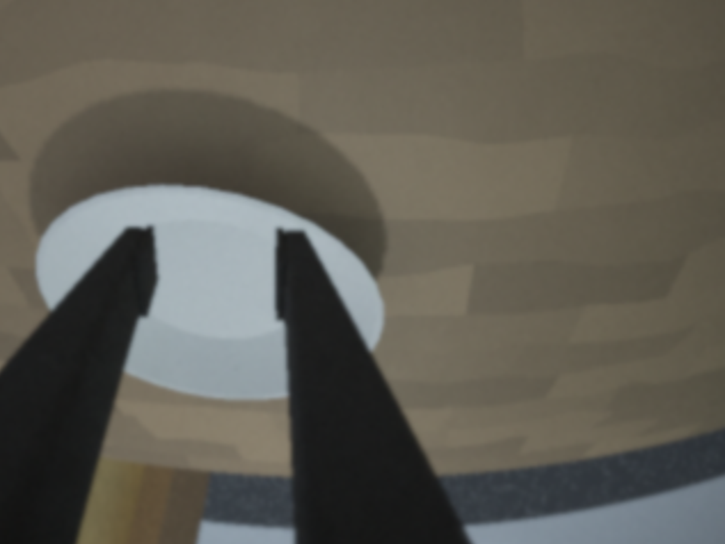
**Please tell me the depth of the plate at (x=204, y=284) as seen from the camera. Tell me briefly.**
Roughly 233 millimetres.

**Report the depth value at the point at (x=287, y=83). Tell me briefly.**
162 millimetres from the camera.

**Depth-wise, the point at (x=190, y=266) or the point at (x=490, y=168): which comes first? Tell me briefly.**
The point at (x=490, y=168), I think.

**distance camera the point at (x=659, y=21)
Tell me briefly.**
It's about 148 millimetres away.

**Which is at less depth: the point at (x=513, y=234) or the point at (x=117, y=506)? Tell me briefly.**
The point at (x=513, y=234).

